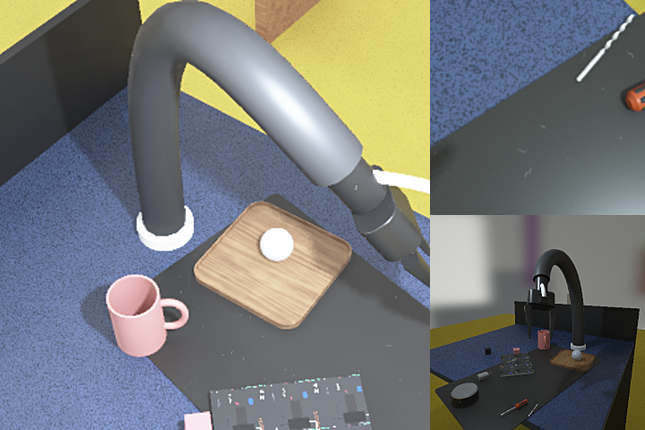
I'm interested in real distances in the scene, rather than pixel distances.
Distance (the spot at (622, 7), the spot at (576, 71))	0.058 m
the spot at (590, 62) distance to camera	0.322 m
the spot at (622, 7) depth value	0.338 m
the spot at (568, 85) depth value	0.320 m
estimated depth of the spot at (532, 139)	0.311 m
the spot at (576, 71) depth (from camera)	0.322 m
